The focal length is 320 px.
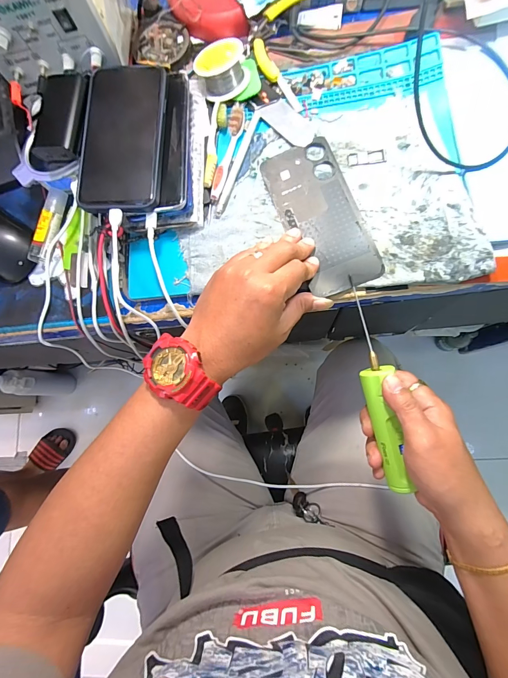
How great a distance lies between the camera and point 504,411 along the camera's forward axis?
1.040 meters

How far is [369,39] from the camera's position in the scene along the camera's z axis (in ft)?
1.181

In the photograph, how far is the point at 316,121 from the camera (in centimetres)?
35.1

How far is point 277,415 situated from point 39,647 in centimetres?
88.6

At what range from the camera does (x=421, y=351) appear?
1.131 m

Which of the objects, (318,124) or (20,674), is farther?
(318,124)

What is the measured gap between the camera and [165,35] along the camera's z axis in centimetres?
39.5

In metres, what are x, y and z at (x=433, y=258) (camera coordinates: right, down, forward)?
(0.170, -0.076, 0.306)

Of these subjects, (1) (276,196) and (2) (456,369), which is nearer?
(1) (276,196)

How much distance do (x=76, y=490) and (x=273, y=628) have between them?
0.693 ft

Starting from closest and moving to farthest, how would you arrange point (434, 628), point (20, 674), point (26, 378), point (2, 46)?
point (20, 674)
point (434, 628)
point (2, 46)
point (26, 378)

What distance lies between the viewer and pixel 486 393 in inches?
42.02

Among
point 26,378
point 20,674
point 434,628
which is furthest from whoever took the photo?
point 26,378

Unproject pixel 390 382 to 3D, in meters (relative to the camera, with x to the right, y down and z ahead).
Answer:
(0.123, 0.039, 0.292)

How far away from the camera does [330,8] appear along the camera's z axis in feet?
1.191

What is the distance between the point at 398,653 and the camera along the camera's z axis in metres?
0.265

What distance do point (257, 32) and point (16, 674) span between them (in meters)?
0.614

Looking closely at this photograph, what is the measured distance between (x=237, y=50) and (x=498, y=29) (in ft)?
0.915

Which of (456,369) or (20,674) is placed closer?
(20,674)

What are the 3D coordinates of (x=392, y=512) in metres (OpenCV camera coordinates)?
(0.190, 0.239, 0.445)

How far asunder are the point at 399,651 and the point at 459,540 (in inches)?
4.04

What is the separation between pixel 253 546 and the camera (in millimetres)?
389

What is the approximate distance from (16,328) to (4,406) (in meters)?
0.987
